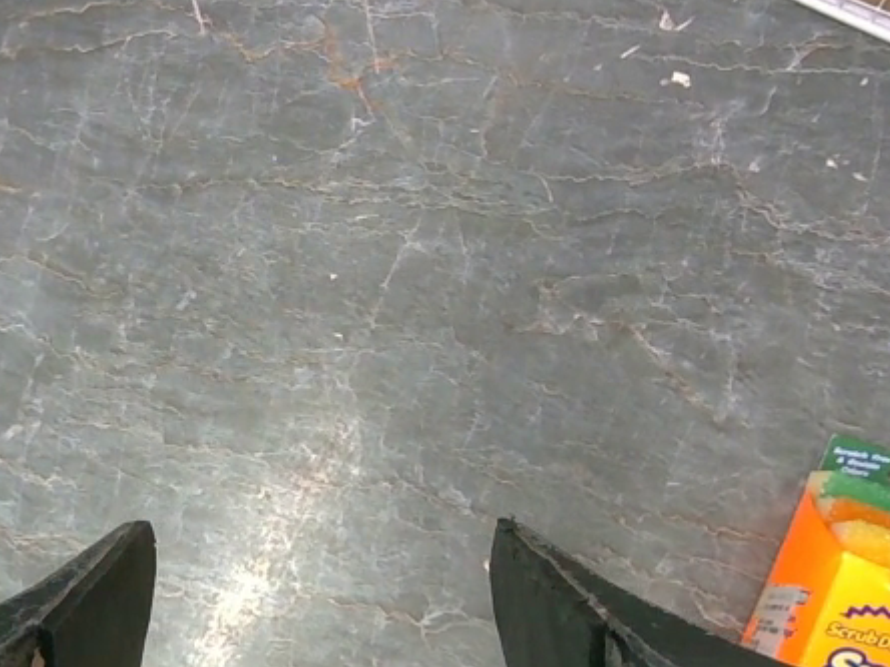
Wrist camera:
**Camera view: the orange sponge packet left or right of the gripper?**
Looks like right.

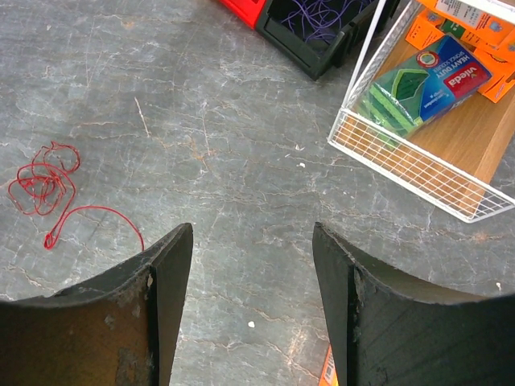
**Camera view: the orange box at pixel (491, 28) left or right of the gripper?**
Looks like right.

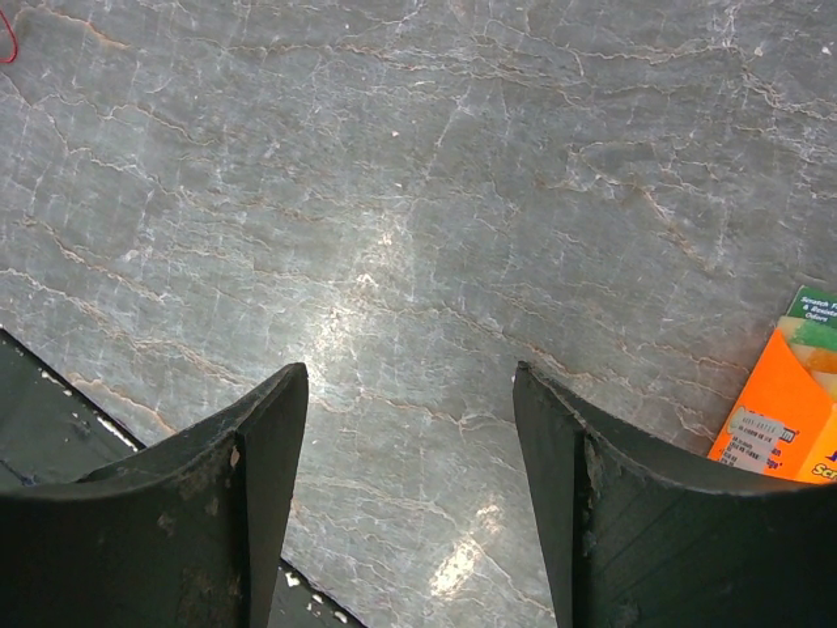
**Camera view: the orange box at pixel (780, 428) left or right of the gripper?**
Looks like right.

